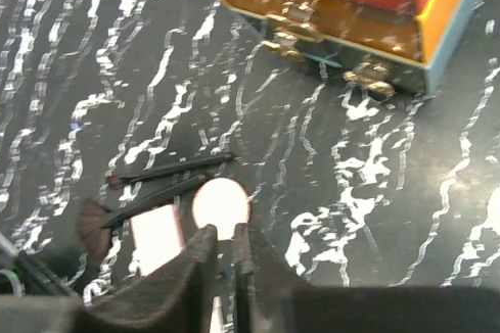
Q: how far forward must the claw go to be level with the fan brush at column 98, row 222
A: 18.1 cm
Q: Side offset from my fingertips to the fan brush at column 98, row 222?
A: left by 16.0 cm
